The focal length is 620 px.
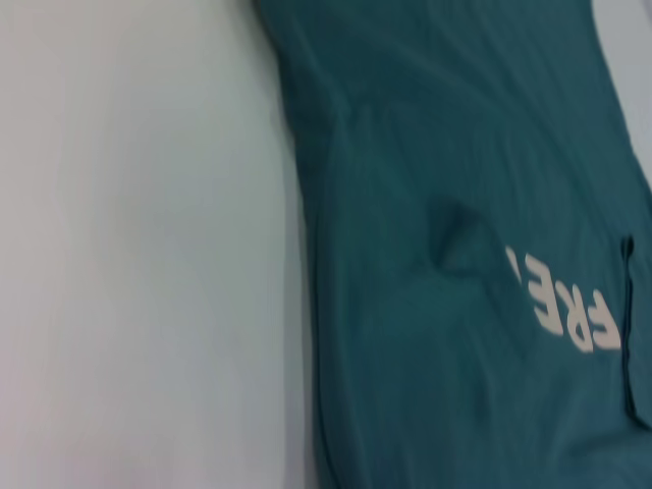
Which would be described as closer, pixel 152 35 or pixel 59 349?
pixel 59 349

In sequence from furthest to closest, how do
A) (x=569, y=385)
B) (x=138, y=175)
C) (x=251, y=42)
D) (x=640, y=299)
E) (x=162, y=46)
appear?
1. (x=640, y=299)
2. (x=569, y=385)
3. (x=251, y=42)
4. (x=162, y=46)
5. (x=138, y=175)

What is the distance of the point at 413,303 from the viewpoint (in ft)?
1.033

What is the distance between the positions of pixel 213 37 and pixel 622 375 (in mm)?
369

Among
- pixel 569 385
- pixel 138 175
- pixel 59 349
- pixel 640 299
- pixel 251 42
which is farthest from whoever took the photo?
pixel 640 299

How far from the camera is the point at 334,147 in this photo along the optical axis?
314 millimetres

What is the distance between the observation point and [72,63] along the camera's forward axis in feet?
0.797

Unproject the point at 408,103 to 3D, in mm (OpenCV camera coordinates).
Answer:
(57, -93, 398)

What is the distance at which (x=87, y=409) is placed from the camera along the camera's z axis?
197 millimetres

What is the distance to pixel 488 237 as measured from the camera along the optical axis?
379mm

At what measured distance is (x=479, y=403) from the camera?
32.5 centimetres

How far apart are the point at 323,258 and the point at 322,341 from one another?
0.039 meters

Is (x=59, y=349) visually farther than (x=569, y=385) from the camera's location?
No

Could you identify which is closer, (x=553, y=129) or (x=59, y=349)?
(x=59, y=349)

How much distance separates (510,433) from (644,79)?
68.5cm

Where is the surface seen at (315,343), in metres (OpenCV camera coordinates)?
(-0.002, 0.042, 0.271)

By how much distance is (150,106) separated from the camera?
0.854 ft

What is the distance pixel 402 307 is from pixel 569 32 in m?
0.517

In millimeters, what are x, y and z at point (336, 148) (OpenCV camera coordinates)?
(9, -51, 315)

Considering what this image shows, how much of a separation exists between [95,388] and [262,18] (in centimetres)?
21.4

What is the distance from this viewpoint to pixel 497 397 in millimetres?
338

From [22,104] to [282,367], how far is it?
13.8 cm

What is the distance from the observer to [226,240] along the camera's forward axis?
10.21 inches
